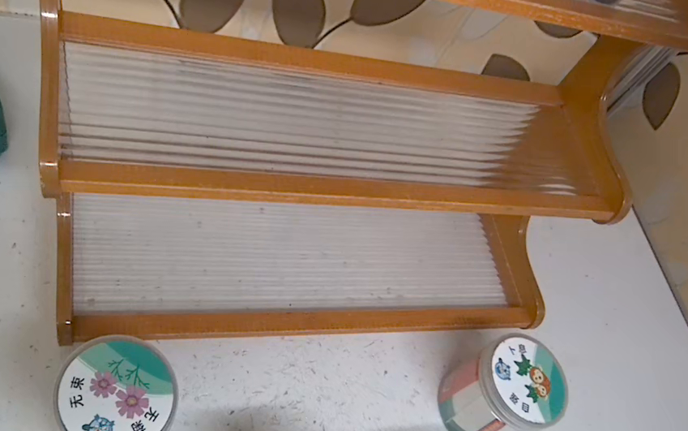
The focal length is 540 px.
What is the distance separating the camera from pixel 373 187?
1.415ft

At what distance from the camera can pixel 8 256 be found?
0.449m

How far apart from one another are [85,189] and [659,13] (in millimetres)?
423

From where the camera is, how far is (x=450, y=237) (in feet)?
2.166

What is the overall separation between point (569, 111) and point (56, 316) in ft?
1.685

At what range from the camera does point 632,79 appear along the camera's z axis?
0.944 meters

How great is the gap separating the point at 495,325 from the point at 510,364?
11.3 centimetres

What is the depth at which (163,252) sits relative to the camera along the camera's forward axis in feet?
1.662

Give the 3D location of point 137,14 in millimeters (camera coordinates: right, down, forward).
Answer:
(-247, -216, 663)

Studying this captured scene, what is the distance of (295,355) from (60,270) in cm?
21.8

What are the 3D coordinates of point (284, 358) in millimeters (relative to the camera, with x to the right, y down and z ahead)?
(-58, 128, 496)

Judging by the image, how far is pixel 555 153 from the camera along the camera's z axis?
1.821 feet

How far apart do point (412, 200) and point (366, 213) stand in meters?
0.194

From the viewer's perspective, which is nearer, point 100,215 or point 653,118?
point 100,215

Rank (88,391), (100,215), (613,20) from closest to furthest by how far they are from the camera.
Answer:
(88,391) < (613,20) < (100,215)

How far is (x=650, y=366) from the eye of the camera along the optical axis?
2.205ft

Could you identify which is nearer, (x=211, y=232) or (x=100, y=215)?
(x=100, y=215)

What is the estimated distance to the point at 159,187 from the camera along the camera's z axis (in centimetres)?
35.7

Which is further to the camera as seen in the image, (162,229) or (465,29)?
(465,29)

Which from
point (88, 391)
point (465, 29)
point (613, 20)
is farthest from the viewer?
point (465, 29)

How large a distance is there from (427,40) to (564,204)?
1.233 feet

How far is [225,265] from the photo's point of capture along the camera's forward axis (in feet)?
1.724

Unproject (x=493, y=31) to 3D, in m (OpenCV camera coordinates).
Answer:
(0.200, -0.228, 0.827)
